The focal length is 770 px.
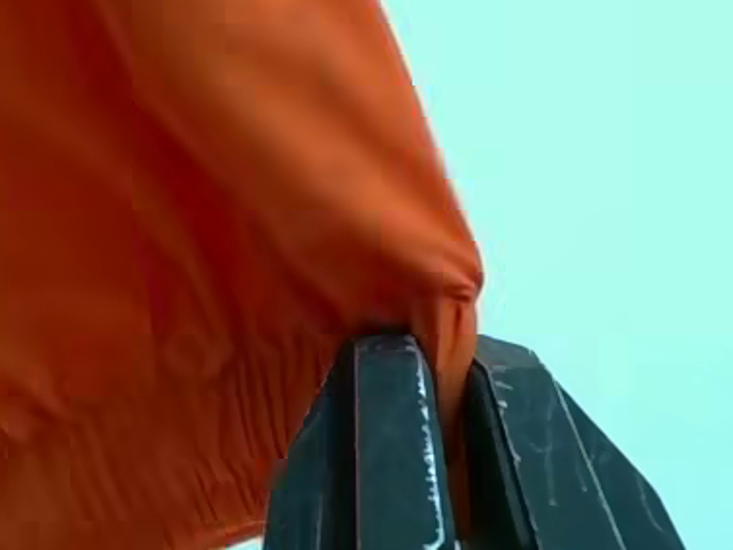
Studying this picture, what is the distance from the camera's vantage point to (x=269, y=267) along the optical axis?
0.097 meters

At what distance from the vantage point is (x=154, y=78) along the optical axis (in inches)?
3.36

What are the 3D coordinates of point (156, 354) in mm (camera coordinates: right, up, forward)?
(-30, -11, 110)

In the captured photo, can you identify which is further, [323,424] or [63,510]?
[63,510]

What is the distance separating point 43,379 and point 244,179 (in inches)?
2.07

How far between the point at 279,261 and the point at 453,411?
0.030 m

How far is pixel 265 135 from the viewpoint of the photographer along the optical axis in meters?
0.083

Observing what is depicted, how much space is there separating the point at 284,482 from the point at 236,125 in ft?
0.127

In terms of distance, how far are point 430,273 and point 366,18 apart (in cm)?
2.9

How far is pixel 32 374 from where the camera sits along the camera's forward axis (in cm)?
11.5

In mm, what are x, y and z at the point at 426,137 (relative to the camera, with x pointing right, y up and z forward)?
(7, 15, 85)

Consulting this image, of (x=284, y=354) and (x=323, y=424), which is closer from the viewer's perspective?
(x=323, y=424)

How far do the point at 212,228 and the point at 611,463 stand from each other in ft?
0.191

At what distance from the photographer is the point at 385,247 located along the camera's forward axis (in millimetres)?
82

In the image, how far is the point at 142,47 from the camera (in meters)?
0.085

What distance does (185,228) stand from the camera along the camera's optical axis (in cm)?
10.4

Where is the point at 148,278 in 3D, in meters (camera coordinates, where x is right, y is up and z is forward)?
(-0.031, -0.001, 0.109)

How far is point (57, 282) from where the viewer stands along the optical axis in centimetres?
11.2

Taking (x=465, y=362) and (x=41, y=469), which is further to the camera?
(x=41, y=469)

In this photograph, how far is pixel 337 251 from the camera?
3.31 inches

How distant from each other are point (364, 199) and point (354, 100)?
0.036 feet
